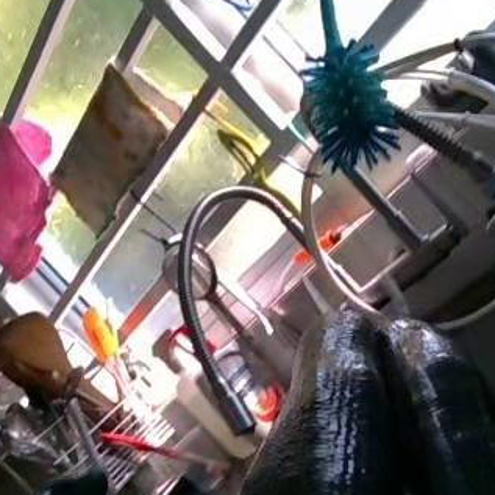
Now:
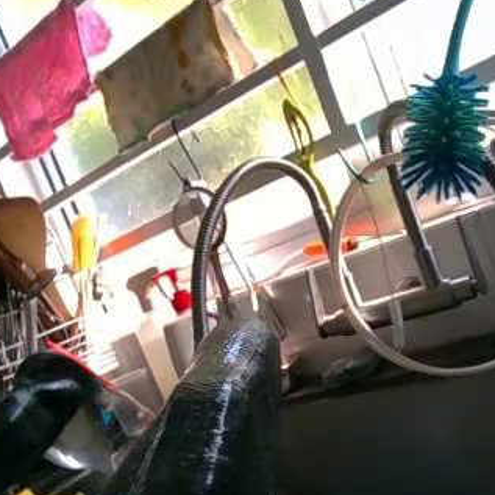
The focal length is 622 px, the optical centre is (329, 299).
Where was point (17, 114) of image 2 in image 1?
[0, 241]
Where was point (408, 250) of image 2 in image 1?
[382, 223]
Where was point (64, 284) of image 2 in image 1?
[100, 375]
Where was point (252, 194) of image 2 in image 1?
[226, 229]
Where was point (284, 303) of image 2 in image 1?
[294, 316]
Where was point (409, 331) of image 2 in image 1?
[412, 298]
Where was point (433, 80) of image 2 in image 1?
[318, 60]
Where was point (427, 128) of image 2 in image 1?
[328, 107]
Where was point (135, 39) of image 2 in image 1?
[70, 132]
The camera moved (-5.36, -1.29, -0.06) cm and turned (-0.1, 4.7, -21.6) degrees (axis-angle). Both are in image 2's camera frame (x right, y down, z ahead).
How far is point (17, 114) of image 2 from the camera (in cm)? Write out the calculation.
Same point in image 1: (0, 241)
Lens distortion: small
Corrected for the turn = (0, 241) rotated by (0.1, -4.7, 21.6) degrees = (-20, 105)
Shift in x = -20 − 17 = -37 px
Pixels from centre = -20 − 329 = -349 px
Depth = (focal length × move right − pixels from centre × move ahead) / shift = (622 × (-5.36) − (-349) × (-0.06)) / (-37) = (-3333.92 − 20.94) / (-37) = -3354.86 / (-37) = 90.7 cm
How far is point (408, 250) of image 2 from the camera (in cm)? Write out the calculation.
Same point in image 1: (382, 223)
Lens distortion: small
Corrected for the turn = (382, 223) rotated by (0.1, -4.7, 21.6) degrees = (356, 238)
Shift in x = 356 − 408 = -52 px
Pixels from centre = 356 − 329 = 27 px
Depth = (focal length × move right − pixels from centre × move ahead) / shift = (622 × (-5.36) − 27 × (-0.06)) / (-52) = (-3333.92 − (-1.62)) / (-52) = -3332.3 / (-52) = 64.1 cm
